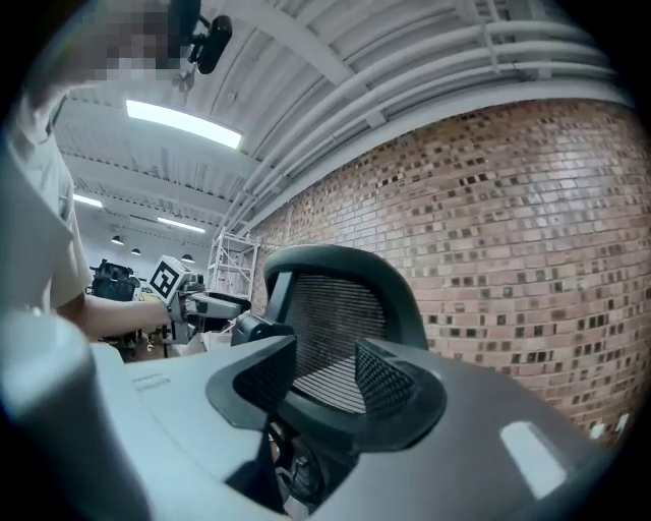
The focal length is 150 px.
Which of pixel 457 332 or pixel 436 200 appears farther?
pixel 436 200

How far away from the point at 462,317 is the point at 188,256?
6.587 metres

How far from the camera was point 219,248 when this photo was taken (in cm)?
193.0

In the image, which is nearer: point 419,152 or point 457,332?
point 457,332

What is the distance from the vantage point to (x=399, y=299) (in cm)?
13.2

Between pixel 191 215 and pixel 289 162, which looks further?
pixel 191 215

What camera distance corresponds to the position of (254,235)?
108.64 inches

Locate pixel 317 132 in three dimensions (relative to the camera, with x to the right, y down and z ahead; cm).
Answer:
(-7.3, -114.5, 114.5)

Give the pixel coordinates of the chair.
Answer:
(336, 326)

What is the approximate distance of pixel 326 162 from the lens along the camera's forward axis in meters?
1.570

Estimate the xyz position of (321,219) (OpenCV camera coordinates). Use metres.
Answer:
(-0.039, -0.390, 1.426)

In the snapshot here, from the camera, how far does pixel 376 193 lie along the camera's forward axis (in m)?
1.048

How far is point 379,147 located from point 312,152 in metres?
0.668

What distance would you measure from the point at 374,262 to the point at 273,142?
7.533 feet

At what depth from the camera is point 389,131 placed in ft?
3.447

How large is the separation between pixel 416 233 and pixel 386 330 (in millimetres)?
840

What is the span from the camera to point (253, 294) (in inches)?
87.63

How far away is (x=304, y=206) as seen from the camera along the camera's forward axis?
169.0cm
